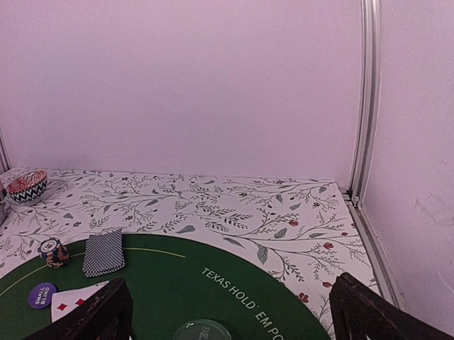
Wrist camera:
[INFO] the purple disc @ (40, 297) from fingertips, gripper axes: left by 24.8 cm; down by 15.9 cm; forward by 6.5 cm
